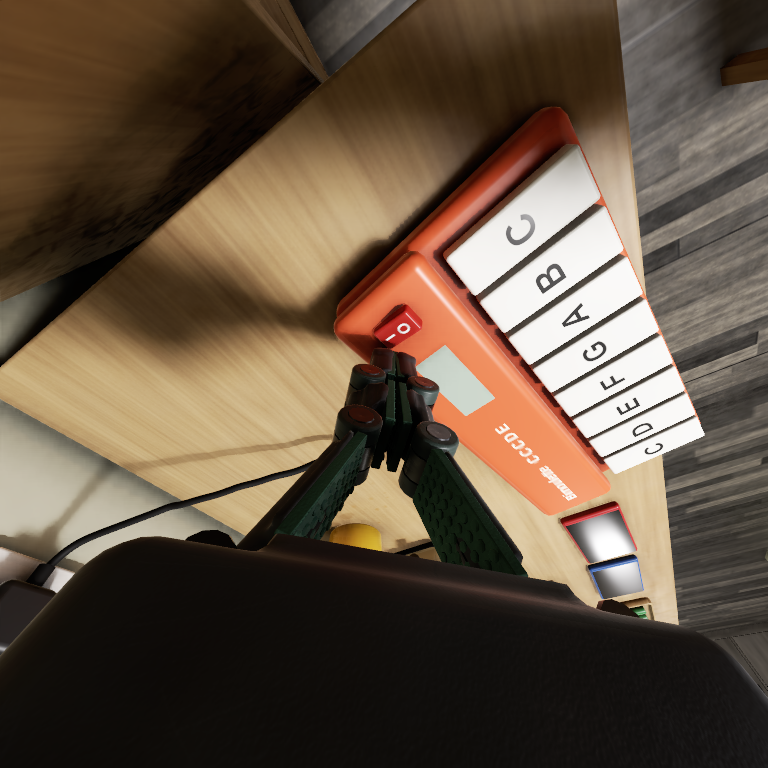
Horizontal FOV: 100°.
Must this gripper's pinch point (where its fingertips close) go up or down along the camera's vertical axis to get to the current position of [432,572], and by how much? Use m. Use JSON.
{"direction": "down", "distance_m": 0.031}

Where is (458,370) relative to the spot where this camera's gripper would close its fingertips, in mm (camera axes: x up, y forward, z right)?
(8, 40, 46)

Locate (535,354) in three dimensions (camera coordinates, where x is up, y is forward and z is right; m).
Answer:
(0.020, 0.213, 0.101)

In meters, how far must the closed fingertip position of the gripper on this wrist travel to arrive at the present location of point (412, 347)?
0.04

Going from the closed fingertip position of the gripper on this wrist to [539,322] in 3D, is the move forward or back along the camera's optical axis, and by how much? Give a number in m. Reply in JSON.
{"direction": "forward", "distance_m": 0.029}

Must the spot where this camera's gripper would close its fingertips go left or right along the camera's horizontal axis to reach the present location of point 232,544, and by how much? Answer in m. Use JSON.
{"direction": "left", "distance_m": 0.027}

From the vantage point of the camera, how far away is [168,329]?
0.773 feet

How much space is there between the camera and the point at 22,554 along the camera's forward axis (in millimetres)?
252

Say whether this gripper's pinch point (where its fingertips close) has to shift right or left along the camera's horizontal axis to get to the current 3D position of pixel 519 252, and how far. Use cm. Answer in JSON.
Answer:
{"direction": "right", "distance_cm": 7.0}

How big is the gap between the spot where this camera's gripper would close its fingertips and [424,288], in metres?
0.06

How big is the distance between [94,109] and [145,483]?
346mm

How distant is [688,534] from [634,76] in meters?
2.63

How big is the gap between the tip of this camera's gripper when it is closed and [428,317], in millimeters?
48

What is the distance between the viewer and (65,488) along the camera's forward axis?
0.980 feet

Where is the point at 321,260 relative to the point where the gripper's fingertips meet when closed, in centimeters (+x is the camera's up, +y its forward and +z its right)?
(8.0, 3.9, -4.4)

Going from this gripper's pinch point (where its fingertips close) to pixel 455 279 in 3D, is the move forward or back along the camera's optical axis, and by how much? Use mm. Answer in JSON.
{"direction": "forward", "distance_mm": 24}

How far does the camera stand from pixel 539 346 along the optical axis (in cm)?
21.0

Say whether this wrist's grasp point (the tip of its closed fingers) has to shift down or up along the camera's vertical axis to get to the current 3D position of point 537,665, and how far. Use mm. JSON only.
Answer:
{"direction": "down", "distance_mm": 34}

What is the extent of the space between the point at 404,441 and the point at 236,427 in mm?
231

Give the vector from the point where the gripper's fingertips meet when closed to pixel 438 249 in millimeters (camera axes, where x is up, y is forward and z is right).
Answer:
(77, 13, 28)
